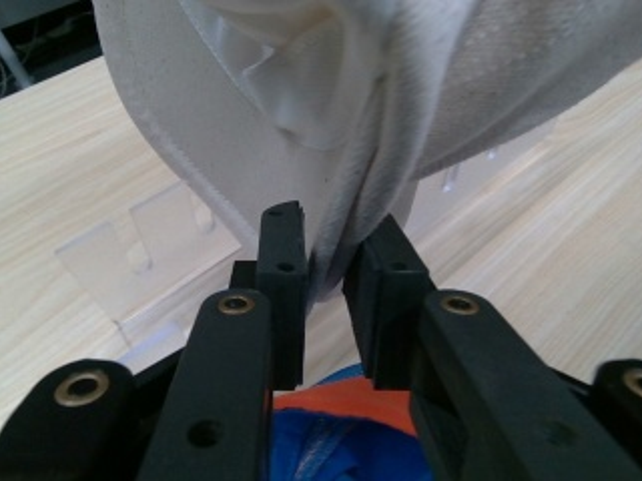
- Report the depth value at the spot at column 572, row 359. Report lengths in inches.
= 8.4
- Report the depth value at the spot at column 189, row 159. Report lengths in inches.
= 6.2
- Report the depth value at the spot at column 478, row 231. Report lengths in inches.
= 10.4
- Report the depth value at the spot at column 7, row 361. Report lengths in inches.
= 8.5
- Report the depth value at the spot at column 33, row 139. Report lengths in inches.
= 13.1
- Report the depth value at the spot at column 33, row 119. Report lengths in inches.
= 13.8
